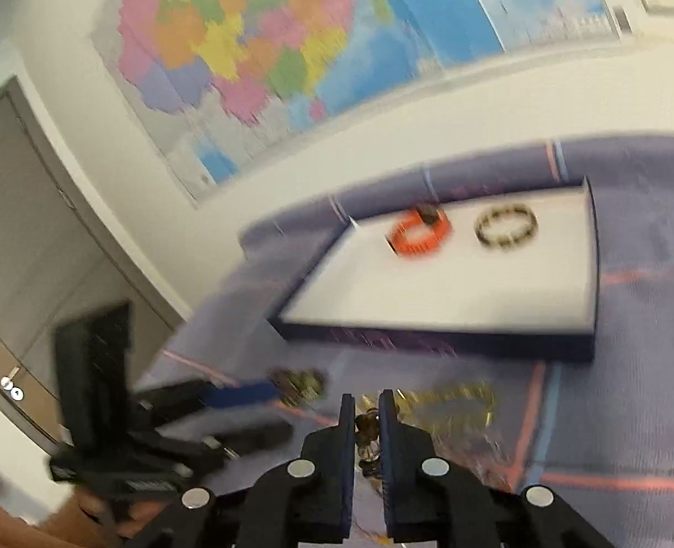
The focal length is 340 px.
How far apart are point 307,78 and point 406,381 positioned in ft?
1.399

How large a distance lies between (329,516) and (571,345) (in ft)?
0.528

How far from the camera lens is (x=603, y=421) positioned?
0.122 meters

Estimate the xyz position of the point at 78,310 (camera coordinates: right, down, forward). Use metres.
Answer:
(-1.130, 0.112, 1.152)

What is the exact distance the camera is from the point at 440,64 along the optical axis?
32.8 cm

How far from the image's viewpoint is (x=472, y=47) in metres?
0.294

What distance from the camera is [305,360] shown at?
0.308 meters

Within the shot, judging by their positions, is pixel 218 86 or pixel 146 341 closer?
pixel 218 86

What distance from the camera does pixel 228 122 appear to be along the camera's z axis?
1.877ft

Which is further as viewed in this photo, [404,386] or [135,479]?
[404,386]

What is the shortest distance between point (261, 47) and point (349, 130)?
0.198 meters

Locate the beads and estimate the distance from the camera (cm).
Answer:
[367,435], 11.2 cm

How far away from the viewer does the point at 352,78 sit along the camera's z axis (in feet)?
1.313

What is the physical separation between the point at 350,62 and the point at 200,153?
43.0 cm

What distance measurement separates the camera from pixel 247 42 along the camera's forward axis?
1.401 feet

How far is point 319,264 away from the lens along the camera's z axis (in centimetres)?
40.3

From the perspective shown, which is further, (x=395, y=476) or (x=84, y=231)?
(x=84, y=231)

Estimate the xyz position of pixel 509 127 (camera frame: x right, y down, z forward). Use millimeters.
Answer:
(196, -180, 335)
